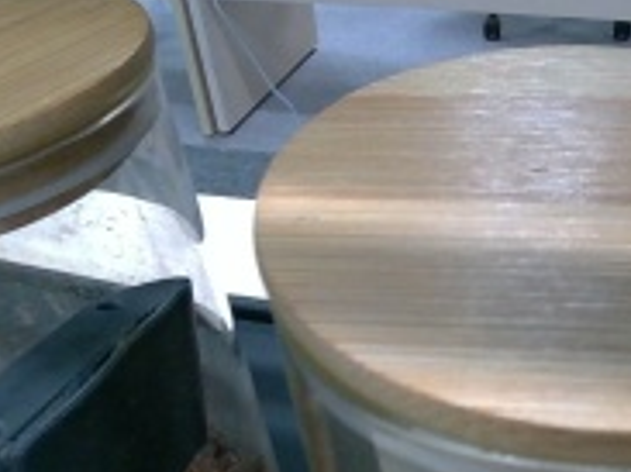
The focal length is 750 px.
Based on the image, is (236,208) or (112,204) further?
(236,208)

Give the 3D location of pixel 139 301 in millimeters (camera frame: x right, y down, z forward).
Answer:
(-19, 7, 89)

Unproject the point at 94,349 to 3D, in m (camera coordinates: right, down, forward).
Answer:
(-0.022, 0.011, 0.080)

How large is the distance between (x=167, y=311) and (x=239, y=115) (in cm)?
178.9

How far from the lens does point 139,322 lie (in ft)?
0.276

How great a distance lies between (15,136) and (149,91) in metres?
0.025

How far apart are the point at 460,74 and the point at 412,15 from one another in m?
2.378

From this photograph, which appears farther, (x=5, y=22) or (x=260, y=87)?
(x=260, y=87)

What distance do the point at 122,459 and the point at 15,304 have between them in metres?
0.050

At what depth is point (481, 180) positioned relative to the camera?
77mm

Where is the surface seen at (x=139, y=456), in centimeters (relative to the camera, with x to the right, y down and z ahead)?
(-1.8, 2.4, 8.4)

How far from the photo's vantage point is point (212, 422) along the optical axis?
0.156m

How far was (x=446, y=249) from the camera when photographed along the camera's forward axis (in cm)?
6.9

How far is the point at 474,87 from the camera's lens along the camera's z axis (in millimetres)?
81

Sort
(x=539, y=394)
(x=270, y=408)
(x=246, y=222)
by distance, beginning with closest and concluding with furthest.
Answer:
1. (x=539, y=394)
2. (x=270, y=408)
3. (x=246, y=222)

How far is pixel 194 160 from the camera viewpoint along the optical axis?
68.50 inches

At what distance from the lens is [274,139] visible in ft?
5.841

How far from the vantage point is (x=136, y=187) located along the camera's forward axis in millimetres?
125

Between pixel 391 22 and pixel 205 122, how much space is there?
0.802 m

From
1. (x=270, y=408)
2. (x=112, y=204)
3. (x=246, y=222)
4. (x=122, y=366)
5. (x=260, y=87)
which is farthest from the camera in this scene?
(x=260, y=87)

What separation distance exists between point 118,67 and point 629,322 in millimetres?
85

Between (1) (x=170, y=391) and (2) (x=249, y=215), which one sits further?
(2) (x=249, y=215)

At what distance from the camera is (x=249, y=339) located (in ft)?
0.976
